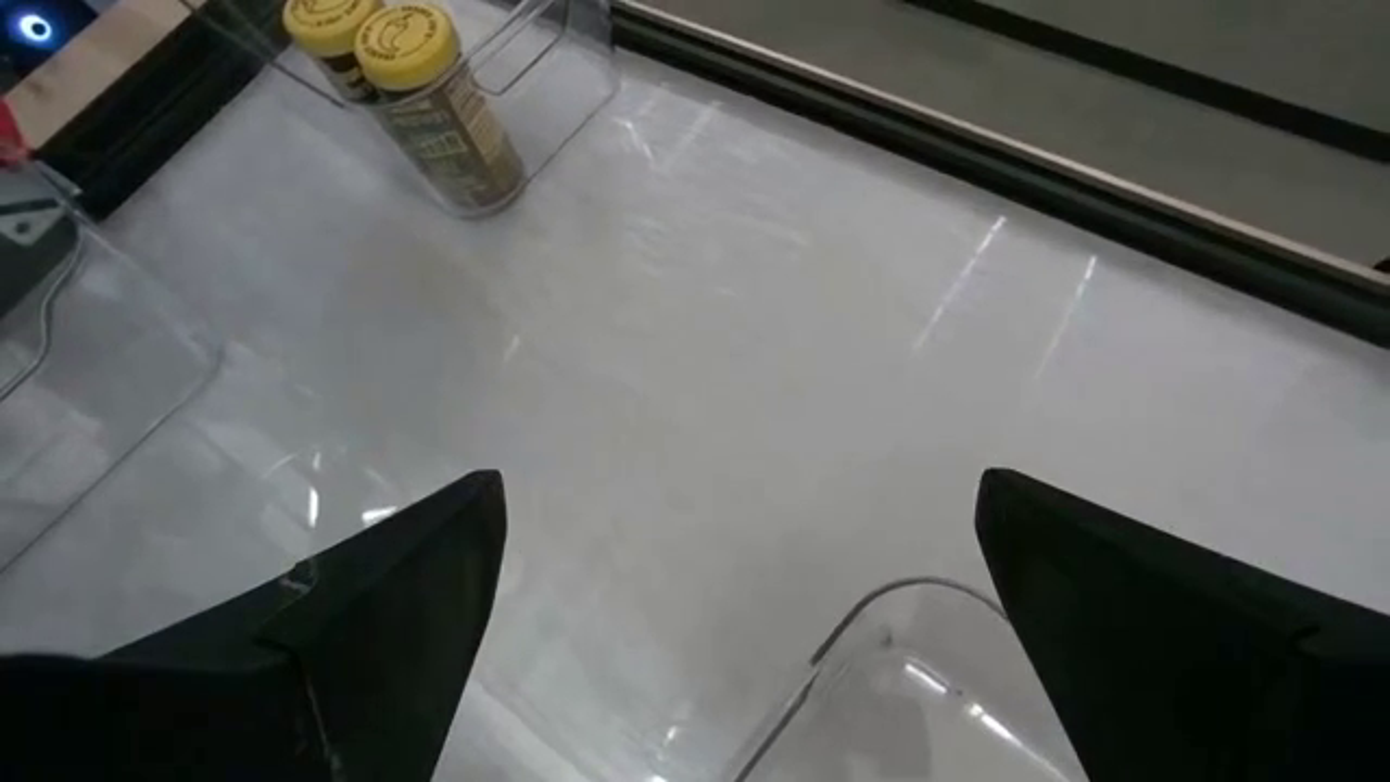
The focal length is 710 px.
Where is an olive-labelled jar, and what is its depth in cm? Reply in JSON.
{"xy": [431, 109], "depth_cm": 36.0}
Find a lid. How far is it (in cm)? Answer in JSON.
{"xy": [407, 40], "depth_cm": 33.7}
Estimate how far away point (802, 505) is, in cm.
33.8
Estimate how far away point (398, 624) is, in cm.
7.4
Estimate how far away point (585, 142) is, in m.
0.45
